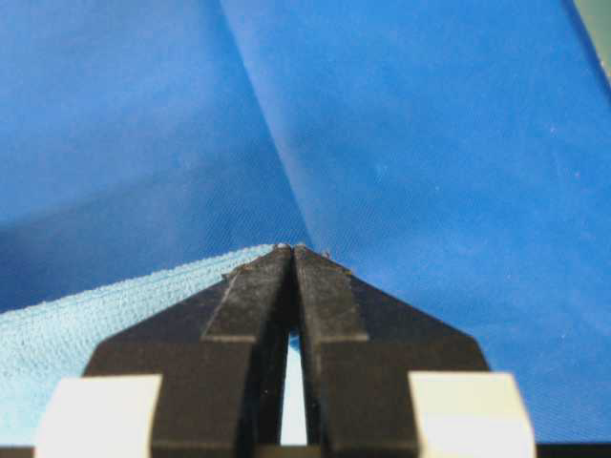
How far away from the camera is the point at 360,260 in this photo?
26.5 centimetres

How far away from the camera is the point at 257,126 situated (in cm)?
27.6

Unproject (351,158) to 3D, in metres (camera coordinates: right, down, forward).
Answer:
(0.022, -0.035, 0.276)

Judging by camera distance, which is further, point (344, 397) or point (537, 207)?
point (537, 207)

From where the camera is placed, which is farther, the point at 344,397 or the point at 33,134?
the point at 33,134

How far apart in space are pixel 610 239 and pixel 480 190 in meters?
0.06

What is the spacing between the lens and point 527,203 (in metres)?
0.28

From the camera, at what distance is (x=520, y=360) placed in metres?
0.26

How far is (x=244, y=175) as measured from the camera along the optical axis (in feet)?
0.89

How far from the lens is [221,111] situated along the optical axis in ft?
0.91

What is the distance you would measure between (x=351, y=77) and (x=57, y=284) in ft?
0.52

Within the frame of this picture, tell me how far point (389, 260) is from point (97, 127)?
139 mm

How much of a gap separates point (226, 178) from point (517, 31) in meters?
0.16

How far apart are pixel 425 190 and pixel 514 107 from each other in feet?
0.20

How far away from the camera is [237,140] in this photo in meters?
0.27

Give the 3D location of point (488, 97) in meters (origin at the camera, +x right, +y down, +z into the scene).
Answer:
(0.087, -0.065, 0.290)

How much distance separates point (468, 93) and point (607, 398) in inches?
5.77

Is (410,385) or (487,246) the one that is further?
(487,246)

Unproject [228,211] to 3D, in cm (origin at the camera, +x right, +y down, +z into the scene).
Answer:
(-3.1, -1.1, 26.5)

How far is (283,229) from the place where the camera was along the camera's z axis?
0.27 meters

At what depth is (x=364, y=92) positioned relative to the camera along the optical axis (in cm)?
28.5
